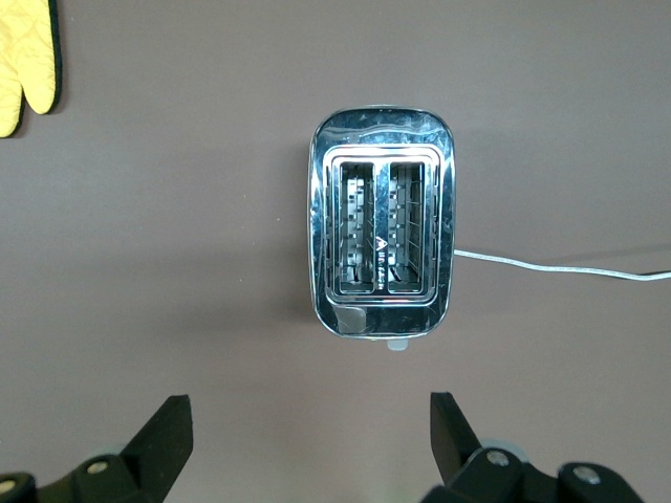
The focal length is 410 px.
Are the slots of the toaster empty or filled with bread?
The slots of the toaster are empty.
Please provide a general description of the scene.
A shiny metallic toaster with a pale power cord rests on a plain greyish-brown surface, viewed from above. Part of a yellow mitt with dark edging is visible in the upper left corner. Dark gripper parts extend into view along the bottom edge.
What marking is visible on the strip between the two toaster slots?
A light triangular logo with small lettering beneath it is visible on the strip.
Which is nearer to the camera, would you say: the spot at (377, 162) or the spot at (489, 66)?
The spot at (377, 162)
I'd like the distance from the camera to the toaster at pixel (384, 240). [m]
0.43 m
How far away from the viewer does the spot at (63, 56) sit, in m?
0.58 m
What distance separates the spot at (342, 130) from the camera, in m?
0.41 m
